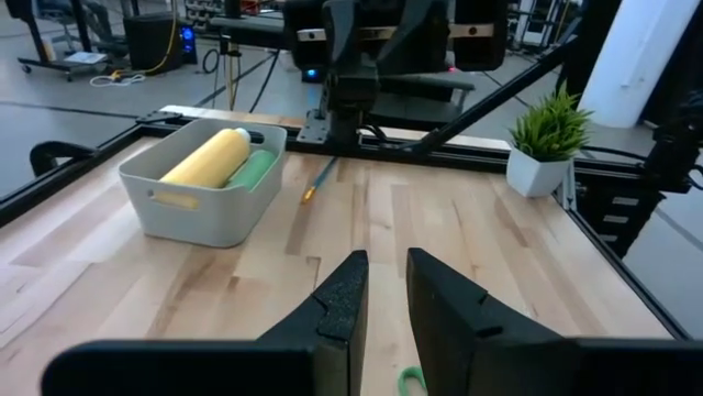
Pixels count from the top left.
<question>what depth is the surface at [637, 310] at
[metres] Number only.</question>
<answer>0.380</answer>
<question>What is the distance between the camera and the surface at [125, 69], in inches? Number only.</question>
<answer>164.7</answer>
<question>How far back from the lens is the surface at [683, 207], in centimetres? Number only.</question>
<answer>239.6</answer>
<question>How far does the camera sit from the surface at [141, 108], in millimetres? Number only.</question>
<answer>3245</answer>
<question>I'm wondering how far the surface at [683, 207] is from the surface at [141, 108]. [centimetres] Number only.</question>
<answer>437.9</answer>
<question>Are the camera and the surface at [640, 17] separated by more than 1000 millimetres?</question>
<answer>Yes</answer>
